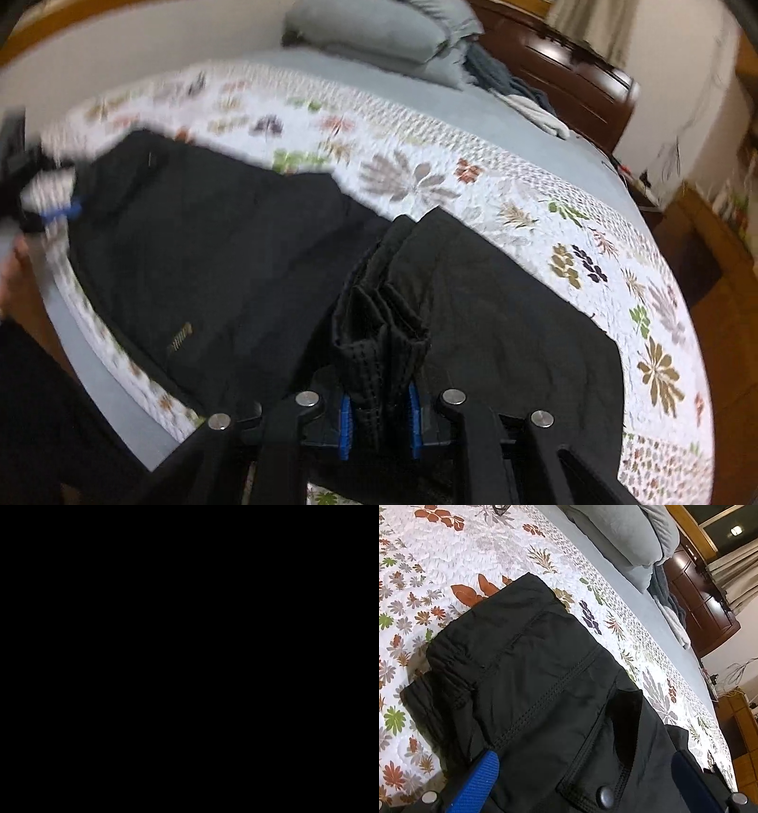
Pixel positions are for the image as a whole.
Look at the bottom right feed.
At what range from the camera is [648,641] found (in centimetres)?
72.9

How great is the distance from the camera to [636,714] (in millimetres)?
183

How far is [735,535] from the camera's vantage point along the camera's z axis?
1.461 metres

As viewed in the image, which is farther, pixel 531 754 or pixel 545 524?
pixel 545 524

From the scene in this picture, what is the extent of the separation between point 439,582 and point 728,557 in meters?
2.140

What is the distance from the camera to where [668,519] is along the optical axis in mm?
941

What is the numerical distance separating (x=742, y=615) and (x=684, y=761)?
2415 mm

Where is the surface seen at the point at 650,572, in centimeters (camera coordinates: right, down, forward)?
(45.2, -50.9, 113.4)

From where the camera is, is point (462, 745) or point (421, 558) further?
point (421, 558)

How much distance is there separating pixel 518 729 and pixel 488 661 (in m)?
0.042

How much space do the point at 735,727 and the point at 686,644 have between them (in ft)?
4.424

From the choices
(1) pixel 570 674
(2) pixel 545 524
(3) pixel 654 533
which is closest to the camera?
(1) pixel 570 674

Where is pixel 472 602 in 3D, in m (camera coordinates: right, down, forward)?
(-0.090, -0.056, 0.189)

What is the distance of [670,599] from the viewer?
1.426 metres

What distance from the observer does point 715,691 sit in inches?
83.52

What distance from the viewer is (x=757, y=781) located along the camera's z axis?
1.143m

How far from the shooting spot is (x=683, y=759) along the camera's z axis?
0.088m
